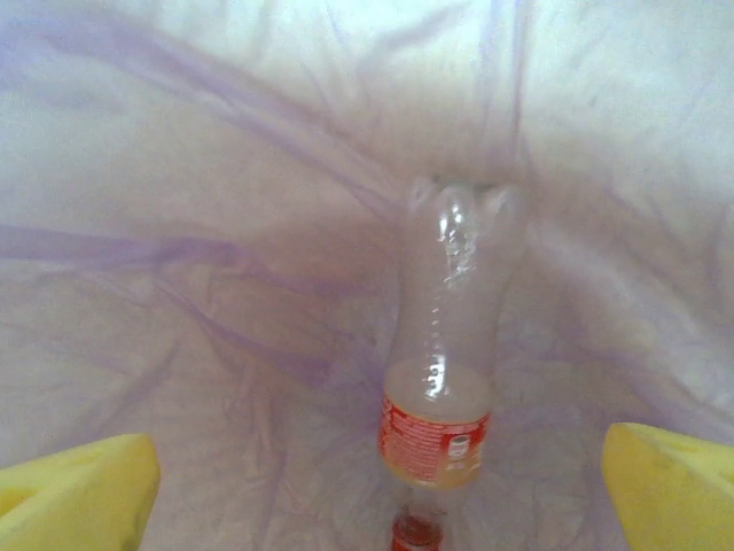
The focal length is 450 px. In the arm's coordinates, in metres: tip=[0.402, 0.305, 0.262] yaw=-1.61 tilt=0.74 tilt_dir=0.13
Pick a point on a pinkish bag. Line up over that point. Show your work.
Pinkish bag: pixel (172, 287)
Where the gripper would land: (421, 428)
Error right in the picture: about -0.104 m
Error up in the picture: about 0.064 m
Picture right, in the arm's axes = (cos(yaw), sin(yaw)) = (cos(-1.61), sin(-1.61)) = (-0.039, -0.999)
Picture up, in the arm's axes = (-sin(yaw), cos(yaw)) = (0.999, -0.039)
Move = error right * picture right + error up * picture up = -0.104 * (-0.039, -0.999) + 0.064 * (0.999, -0.039) = (0.068, 0.101) m
Goal = tip + move = (0.402, 0.305) + (0.068, 0.101) = (0.470, 0.406) m
Length of the move = sqrt(0.068^2 + 0.101^2) = 0.122 m
Lined up to begin with (within 0.02 m)? 0.122 >= 0.02, so no
